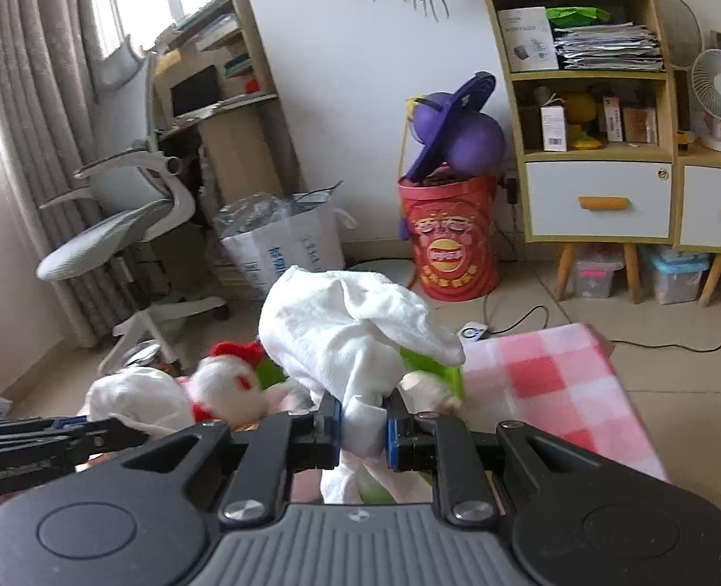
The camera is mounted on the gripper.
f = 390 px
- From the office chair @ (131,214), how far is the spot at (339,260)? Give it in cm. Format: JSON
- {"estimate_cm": 67.8}
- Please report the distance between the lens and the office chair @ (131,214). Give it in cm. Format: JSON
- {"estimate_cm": 100.4}
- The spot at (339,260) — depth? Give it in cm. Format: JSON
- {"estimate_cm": 125.5}
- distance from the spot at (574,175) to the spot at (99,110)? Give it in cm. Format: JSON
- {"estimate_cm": 175.4}
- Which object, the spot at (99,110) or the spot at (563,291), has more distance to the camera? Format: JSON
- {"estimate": "spot at (99,110)"}
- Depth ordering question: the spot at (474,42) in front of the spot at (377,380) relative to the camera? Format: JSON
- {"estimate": false}
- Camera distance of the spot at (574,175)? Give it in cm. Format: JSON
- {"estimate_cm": 75.7}
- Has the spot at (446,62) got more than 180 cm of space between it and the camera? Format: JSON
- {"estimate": false}
